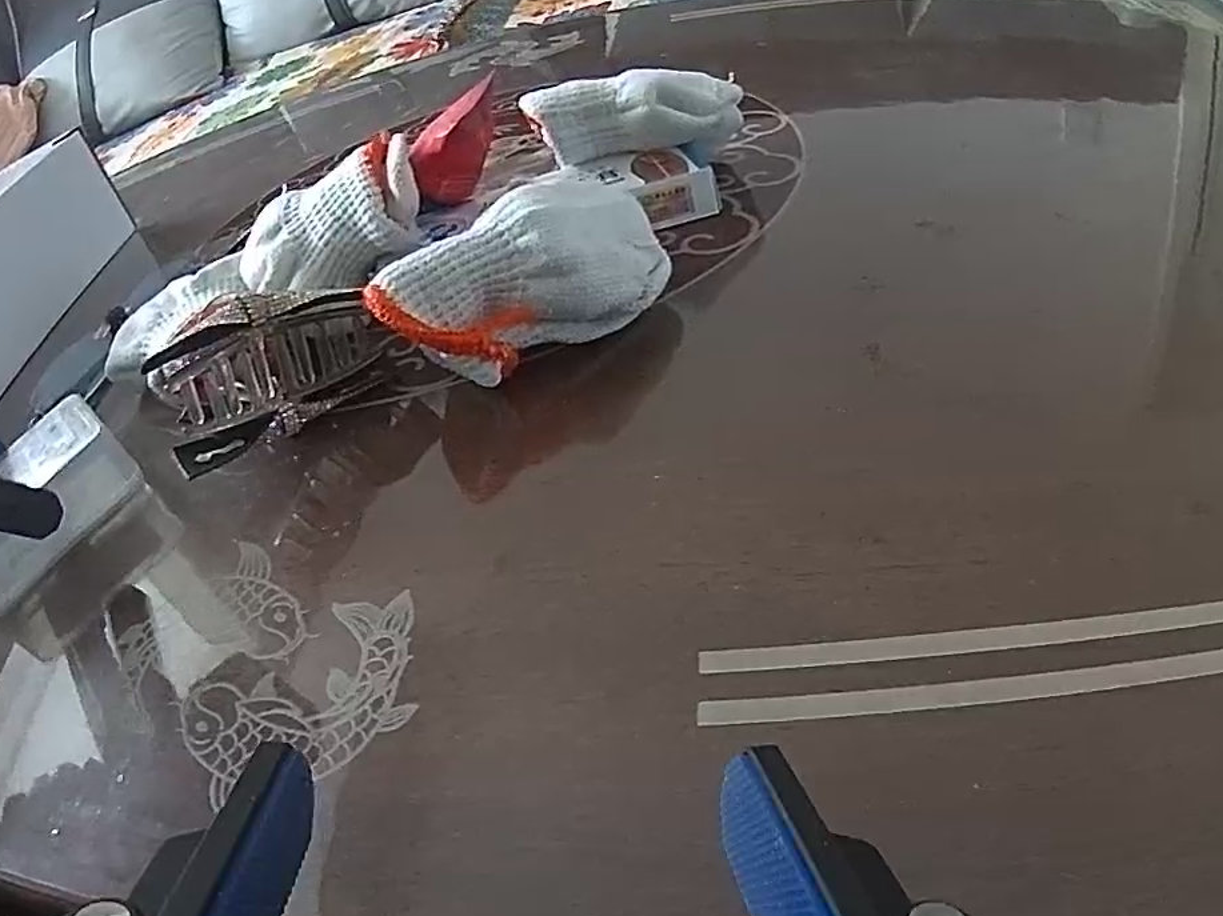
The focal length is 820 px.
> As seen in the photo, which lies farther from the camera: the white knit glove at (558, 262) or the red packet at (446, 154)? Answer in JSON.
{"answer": "red packet"}
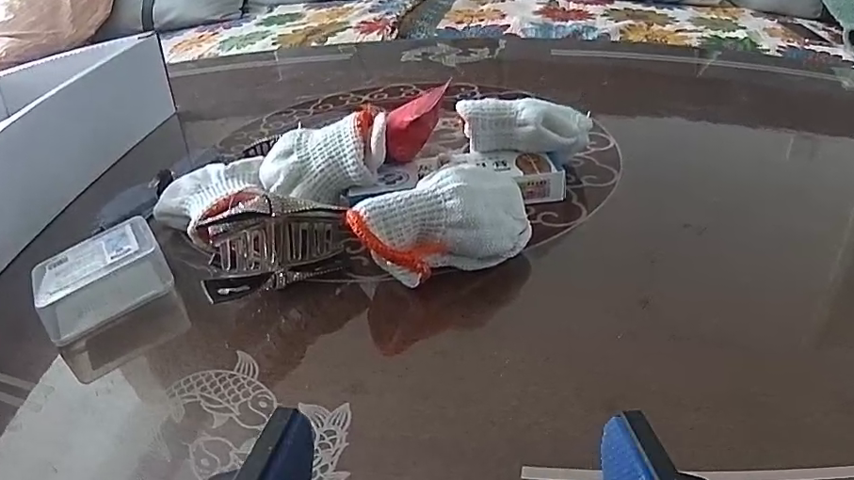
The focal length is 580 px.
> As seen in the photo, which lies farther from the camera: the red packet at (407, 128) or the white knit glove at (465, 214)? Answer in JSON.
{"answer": "red packet"}
